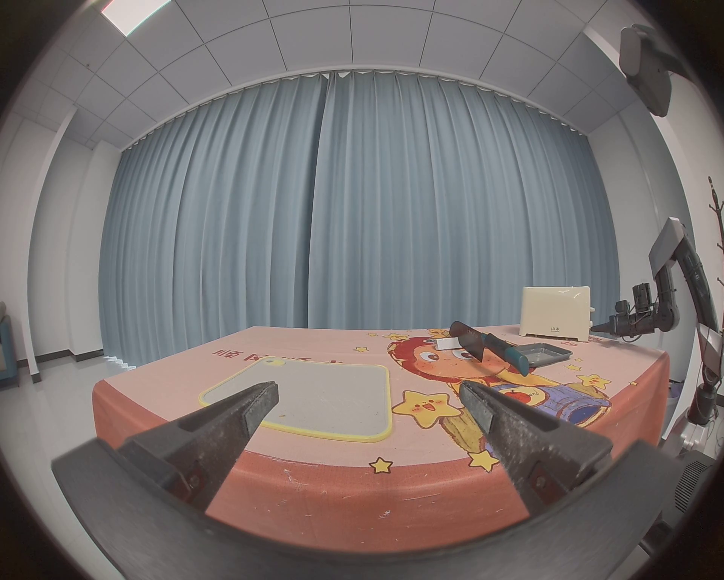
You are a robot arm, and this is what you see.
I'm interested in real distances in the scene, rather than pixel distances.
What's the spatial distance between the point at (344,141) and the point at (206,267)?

I'd say 137.0 centimeters.

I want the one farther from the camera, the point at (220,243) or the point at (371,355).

the point at (220,243)

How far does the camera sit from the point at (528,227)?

About 118.0 centimeters from the camera.

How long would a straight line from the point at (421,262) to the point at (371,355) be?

90.0 centimeters

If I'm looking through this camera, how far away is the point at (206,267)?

Roughly 122.7 centimeters from the viewpoint.

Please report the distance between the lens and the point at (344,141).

The camera is 120.2 centimeters from the point at (344,141).

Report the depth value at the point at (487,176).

That's 117.8 centimeters.

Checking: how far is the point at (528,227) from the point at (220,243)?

roughly 229.1 centimeters

